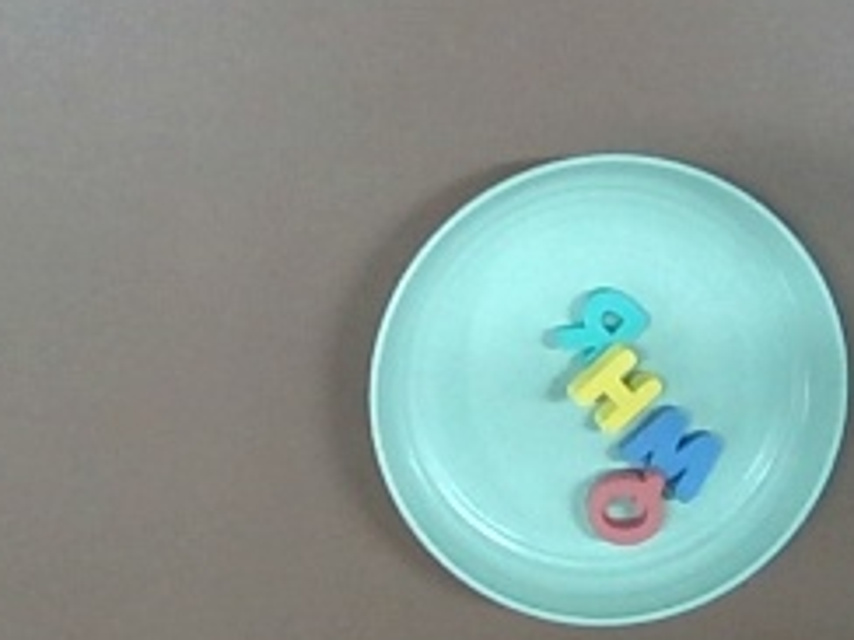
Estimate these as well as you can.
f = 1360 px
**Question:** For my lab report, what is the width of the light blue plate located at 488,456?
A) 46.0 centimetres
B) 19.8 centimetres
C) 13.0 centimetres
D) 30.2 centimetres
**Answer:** B

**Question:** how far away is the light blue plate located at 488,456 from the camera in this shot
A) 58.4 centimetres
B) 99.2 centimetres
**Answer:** A

